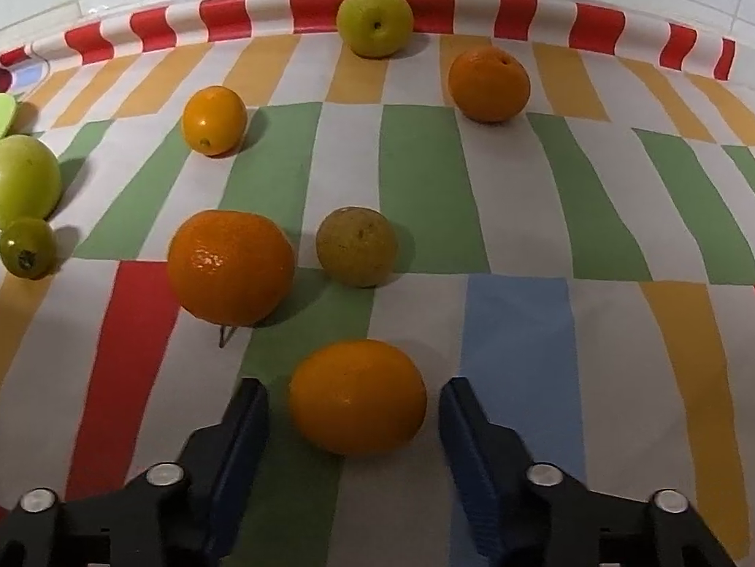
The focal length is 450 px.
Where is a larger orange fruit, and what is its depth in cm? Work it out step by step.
Pixel: (231, 264)
Edge pixels: (226, 326), (235, 211)
Size in pixels = sqrt((235 - 226)^2 + (326 - 211)^2) = 115 px
Real size ≈ 3.5 cm
Distance from the camera = focal length * real size / size in pixels = 450 * 3.5 / 115 = 13.7 cm
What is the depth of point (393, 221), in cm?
17.7
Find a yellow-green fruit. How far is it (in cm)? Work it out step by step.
Pixel: (356, 244)
Edge pixels: (316, 247), (397, 247)
Size in pixels = 397 - 316 = 81 px
Real size ≈ 2.7 cm
Distance from the camera = focal length * real size / size in pixels = 450 * 2.7 / 81 = 15.0 cm
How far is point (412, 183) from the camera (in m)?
0.190
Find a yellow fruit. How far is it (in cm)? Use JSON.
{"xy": [215, 112], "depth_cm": 19.5}
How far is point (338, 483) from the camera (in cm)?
11.4
